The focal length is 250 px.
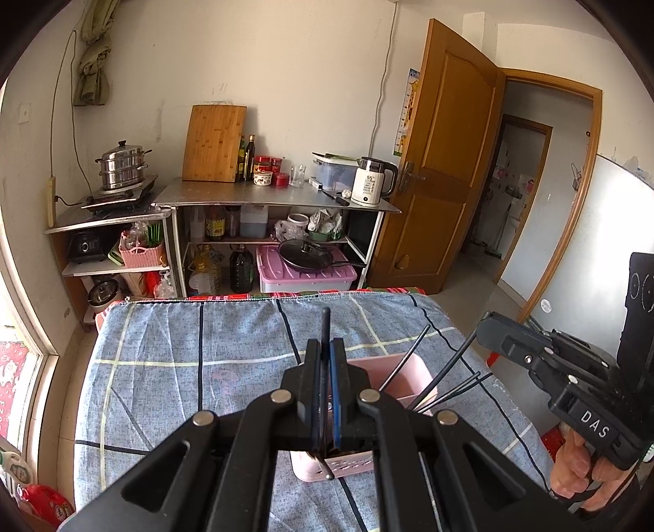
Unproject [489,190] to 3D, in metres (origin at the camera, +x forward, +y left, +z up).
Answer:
(2.719, -2.256, 1.230)

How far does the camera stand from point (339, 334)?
47.1 cm

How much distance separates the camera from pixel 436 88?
969 mm

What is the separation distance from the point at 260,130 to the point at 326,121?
392mm

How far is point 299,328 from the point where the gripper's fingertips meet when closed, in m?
0.337

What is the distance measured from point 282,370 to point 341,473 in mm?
185

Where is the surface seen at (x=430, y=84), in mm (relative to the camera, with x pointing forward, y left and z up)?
(950, -573, 1060)

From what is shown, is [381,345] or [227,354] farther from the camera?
[381,345]

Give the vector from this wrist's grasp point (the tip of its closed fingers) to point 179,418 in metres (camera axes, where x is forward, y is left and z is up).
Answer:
(0.133, 0.195, -0.151)

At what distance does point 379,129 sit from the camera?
54.65 inches

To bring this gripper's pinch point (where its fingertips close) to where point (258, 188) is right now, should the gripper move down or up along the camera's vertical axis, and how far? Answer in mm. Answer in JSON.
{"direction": "up", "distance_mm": 501}

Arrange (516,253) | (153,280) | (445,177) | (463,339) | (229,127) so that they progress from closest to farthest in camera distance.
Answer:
(463,339) < (229,127) < (153,280) < (445,177) < (516,253)

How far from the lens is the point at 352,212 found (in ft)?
5.178

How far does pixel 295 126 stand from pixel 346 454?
1486 mm

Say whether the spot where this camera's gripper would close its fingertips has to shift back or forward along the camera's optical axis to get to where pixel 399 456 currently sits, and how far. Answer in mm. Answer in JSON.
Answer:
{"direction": "back", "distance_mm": 79}

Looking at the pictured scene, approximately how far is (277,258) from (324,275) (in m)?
0.281

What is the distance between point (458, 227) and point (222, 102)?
175.9 cm

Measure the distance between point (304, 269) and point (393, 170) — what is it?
0.666m

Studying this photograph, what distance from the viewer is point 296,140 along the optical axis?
1.288 meters

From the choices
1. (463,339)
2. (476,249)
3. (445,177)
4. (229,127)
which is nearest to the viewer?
(463,339)

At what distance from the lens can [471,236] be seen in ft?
9.789

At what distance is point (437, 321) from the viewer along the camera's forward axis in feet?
1.808

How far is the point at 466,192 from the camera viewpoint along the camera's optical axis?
146.5 cm

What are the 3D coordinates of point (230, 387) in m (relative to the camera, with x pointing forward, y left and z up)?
(0.330, 0.137, -0.156)

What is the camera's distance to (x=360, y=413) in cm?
7.4

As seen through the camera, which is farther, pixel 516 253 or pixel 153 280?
pixel 516 253

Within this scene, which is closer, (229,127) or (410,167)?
(229,127)
